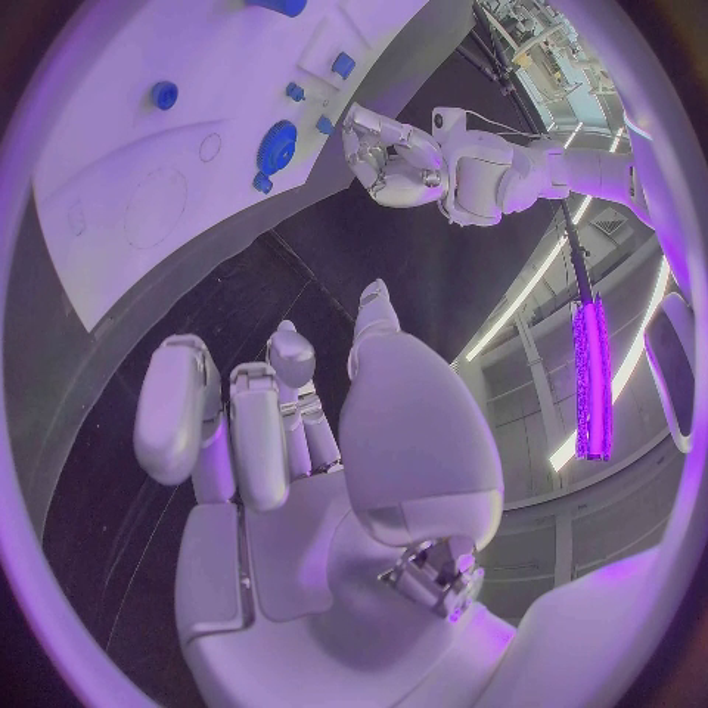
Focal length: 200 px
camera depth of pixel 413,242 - 99 cm
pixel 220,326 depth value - 75 cm
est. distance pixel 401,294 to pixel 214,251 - 107 cm
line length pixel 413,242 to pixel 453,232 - 23 cm
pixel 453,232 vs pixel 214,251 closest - pixel 214,251
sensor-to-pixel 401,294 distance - 115 cm
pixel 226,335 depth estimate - 76 cm
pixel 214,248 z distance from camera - 24 cm
